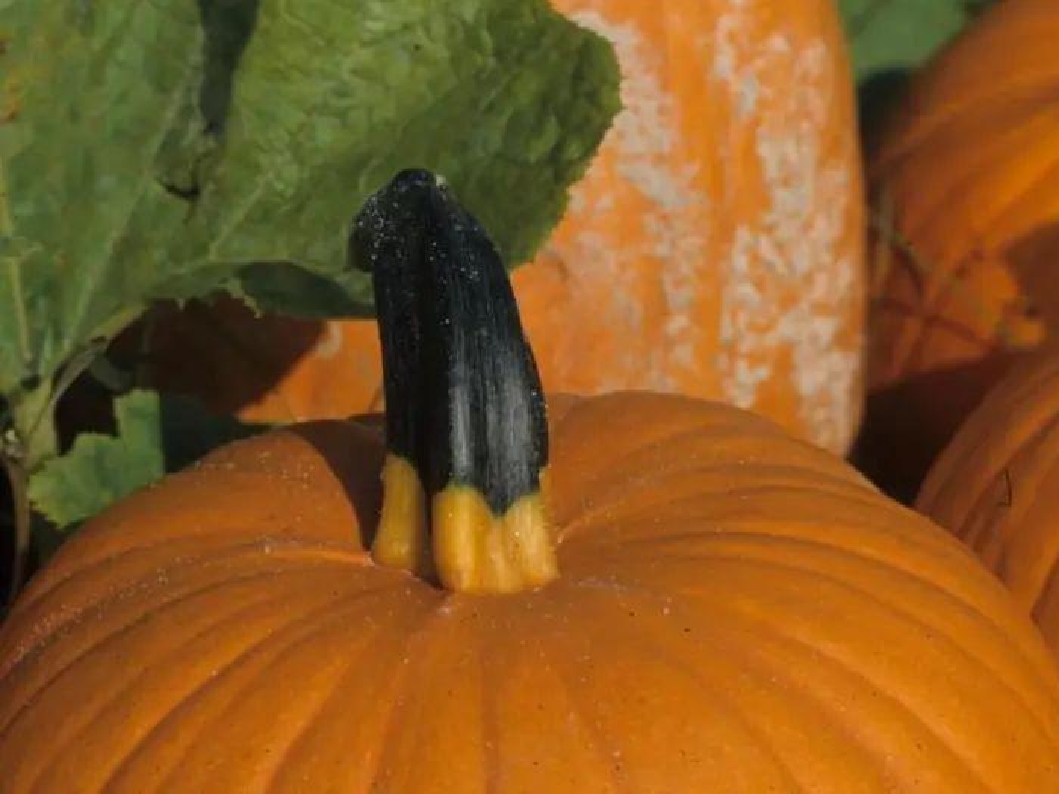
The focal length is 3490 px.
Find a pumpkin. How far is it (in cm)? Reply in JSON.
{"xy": [680, 151], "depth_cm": 125.7}
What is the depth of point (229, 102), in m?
1.13
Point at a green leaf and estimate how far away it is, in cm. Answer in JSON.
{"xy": [400, 56], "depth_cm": 112.1}
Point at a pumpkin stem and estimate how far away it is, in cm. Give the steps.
Position in the image: (453, 397)
Edge pixels: (413, 171), (489, 590)
Apparent size = √((489 − 413)² + (590 − 171)²) = 426 px
Actual size ≈ 12.0 cm
Distance from the camera = focal length × actual size / apparent size = 3490 × 12.0 / 426 = 98.3 cm
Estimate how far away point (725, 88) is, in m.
1.27
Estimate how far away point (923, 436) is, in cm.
141.9
